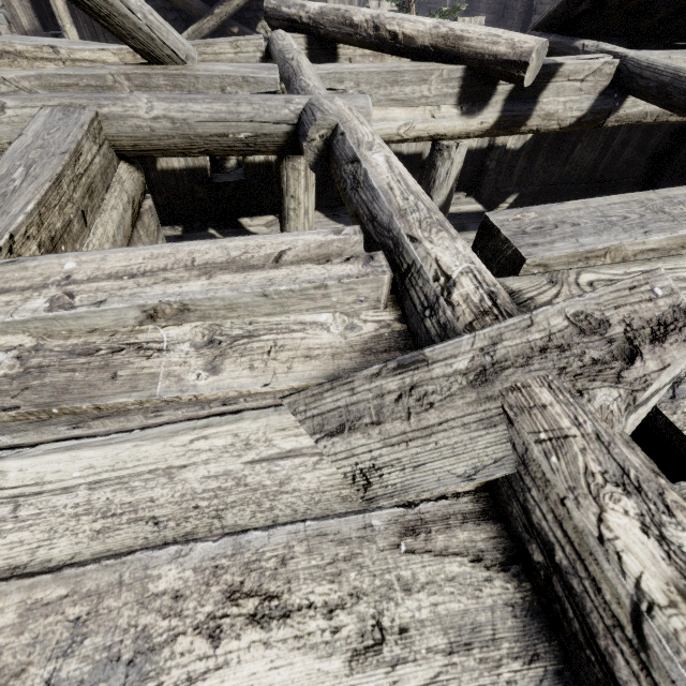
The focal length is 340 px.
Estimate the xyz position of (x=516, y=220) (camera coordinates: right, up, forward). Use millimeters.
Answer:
(795, 564, 1575)

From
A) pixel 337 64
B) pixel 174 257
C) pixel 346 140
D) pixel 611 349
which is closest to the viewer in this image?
pixel 611 349

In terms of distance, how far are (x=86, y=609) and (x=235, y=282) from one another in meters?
0.99

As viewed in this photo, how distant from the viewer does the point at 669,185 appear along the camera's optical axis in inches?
345

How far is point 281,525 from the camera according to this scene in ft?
2.80

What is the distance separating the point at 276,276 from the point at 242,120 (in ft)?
7.40

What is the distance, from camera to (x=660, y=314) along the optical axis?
0.91m

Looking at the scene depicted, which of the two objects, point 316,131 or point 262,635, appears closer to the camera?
point 262,635

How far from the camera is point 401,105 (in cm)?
450

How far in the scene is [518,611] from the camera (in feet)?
2.49

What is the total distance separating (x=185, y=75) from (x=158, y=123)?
1558 millimetres

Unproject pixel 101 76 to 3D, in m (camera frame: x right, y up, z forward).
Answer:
(-2.55, 2.81, 3.61)

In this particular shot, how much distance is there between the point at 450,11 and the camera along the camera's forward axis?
13.5m

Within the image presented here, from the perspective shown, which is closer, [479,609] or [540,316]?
[479,609]

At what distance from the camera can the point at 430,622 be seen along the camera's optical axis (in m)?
0.74

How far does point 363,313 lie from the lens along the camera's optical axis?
138cm

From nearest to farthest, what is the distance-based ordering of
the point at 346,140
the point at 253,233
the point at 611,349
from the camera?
1. the point at 611,349
2. the point at 346,140
3. the point at 253,233

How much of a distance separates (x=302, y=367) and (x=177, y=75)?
4.24m

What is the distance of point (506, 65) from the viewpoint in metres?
4.04

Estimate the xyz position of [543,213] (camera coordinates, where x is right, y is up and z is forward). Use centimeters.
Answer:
(95, 61, 162)

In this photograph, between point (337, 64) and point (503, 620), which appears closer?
point (503, 620)

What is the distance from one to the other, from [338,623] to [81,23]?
1963 cm

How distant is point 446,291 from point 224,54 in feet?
21.9
